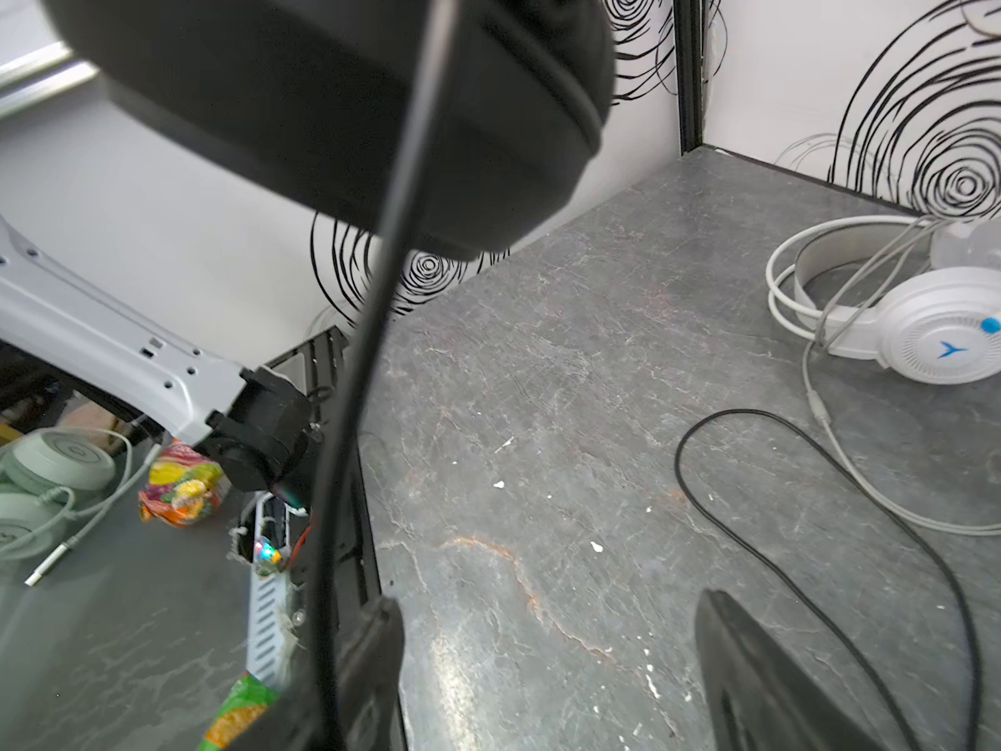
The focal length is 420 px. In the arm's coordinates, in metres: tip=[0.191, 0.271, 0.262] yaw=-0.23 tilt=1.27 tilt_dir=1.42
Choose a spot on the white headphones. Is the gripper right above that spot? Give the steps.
White headphones: at (950, 326)
Where the gripper would land: (643, 747)
Error right in the image ≈ 0.274 m
Error up in the image ≈ 0.213 m
Image right, in the arm's axes = (cos(yaw), sin(yaw)) = (cos(-0.23), sin(-0.23)) = (0.974, -0.228)
Image up, in the arm's axes = (-sin(yaw), cos(yaw)) = (0.228, 0.974)
Move = error right · image right + error up · image up = 0.274 · (0.974, -0.228) + 0.213 · (0.228, 0.974) = (0.315, 0.145) m
New position = tip + move = (0.191, 0.271) + (0.315, 0.145) = (0.506, 0.416) m
Length of the move = √(0.315² + 0.145²) = 0.347 m
Lined up (within 0.02 m)? 0.347 ≥ 0.02, so no
